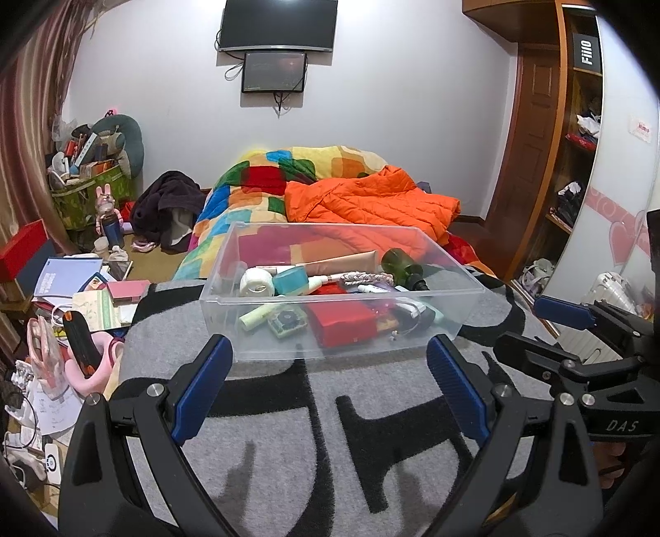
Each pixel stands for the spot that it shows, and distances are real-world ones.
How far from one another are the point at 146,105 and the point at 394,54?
5.908 ft

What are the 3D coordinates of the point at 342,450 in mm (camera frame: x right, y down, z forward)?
(9, 134, 149)

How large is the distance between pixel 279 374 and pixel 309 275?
14.2cm

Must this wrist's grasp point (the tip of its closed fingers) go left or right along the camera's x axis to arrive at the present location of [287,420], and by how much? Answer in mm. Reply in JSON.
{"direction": "left", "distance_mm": 33}

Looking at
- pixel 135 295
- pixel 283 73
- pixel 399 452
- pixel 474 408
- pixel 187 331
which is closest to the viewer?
pixel 474 408

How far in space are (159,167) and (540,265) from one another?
273.3 centimetres

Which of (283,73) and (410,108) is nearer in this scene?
(283,73)

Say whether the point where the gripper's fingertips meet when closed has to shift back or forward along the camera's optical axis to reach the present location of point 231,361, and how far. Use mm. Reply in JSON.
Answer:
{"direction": "back", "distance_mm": 23}

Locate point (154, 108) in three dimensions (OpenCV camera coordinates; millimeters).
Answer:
(-1217, -1090, 1172)

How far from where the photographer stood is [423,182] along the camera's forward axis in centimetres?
178.2

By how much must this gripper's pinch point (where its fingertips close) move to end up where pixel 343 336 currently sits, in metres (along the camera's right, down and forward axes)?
(0.011, 0.025, 0.083)

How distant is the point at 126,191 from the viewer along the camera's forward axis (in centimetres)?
124.0

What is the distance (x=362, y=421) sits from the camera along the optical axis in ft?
0.56

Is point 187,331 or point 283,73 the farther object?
point 283,73

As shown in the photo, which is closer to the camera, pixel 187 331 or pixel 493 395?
pixel 493 395

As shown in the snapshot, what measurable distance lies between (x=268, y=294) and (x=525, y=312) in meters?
0.38

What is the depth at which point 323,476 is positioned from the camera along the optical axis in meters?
0.13

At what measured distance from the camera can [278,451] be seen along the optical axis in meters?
0.14

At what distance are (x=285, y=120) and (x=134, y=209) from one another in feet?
3.82

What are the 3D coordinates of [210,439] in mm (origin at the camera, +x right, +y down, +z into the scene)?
(-89, 128, 140)

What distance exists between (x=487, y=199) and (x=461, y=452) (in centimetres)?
269.4

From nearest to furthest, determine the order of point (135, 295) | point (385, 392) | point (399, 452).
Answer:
point (399, 452), point (385, 392), point (135, 295)

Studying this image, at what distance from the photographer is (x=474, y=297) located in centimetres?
22.5

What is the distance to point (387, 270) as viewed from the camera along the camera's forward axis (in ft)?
1.15

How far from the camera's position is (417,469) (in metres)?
0.13

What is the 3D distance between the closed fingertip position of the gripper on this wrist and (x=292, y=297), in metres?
0.06

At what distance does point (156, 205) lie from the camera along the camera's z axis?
2.517 feet
